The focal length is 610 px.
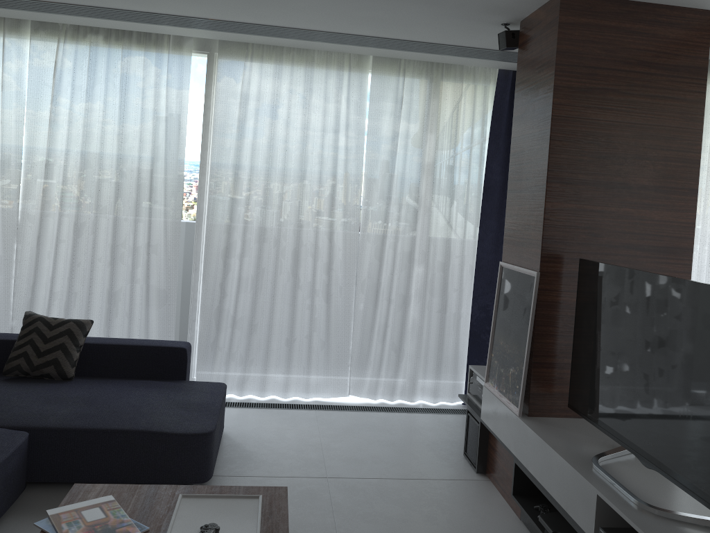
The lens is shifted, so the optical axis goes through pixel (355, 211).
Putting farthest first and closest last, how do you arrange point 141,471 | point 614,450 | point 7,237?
point 7,237, point 141,471, point 614,450

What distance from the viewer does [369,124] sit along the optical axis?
4.53 m

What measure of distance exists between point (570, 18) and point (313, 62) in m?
2.01

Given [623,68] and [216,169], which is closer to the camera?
[623,68]

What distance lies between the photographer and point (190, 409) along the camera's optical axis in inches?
130

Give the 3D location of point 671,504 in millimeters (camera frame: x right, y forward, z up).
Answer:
(1106, 2141, -1021)

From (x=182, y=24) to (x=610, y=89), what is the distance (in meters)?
2.65

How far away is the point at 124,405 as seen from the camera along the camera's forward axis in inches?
127

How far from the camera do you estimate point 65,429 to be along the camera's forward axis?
9.61ft

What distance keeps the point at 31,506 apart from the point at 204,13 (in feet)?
9.05

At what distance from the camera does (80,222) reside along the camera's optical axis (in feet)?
14.1

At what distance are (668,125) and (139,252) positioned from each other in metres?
3.46

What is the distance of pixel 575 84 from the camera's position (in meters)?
2.95

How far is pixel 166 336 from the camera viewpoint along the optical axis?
4.43 m

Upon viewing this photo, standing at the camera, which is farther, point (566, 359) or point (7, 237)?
point (7, 237)

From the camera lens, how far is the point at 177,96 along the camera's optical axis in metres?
4.40

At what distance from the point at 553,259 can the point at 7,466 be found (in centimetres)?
261

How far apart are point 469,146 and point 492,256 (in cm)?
85

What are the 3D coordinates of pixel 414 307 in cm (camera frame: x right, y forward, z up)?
(45, 463, -72)

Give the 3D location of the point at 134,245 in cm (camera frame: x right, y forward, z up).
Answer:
(-158, 437, -24)

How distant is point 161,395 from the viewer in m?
3.42

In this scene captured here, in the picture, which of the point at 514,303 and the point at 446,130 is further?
the point at 446,130

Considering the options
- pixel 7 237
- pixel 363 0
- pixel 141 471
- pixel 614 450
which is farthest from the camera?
pixel 7 237
